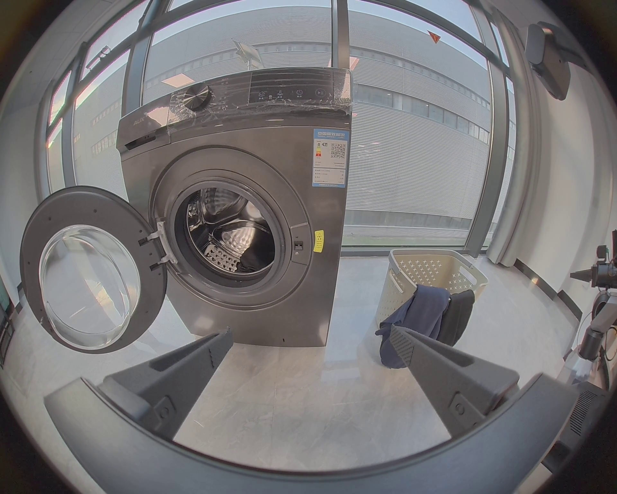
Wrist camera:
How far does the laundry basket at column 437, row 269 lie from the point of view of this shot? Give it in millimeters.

661 millimeters

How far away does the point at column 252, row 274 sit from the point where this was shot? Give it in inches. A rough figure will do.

20 inches

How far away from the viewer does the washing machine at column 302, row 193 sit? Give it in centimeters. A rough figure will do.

33 centimeters

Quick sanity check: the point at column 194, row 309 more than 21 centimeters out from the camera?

yes

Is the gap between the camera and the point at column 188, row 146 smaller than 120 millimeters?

no

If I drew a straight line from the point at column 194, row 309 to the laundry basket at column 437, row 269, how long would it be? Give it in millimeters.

1031 millimeters

